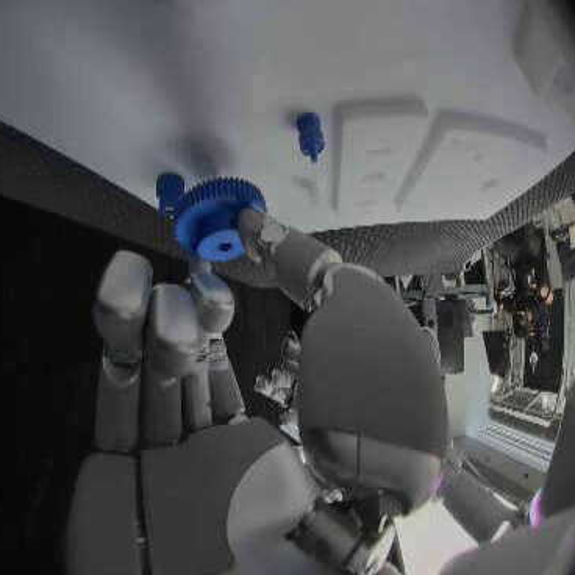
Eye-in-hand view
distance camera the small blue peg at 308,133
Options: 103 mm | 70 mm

103 mm

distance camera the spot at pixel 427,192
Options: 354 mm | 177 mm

177 mm

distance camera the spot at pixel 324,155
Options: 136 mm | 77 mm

136 mm

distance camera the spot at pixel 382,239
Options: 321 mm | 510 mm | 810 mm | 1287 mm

321 mm

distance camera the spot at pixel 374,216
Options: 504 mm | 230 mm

230 mm

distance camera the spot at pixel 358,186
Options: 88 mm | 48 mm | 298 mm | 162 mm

162 mm

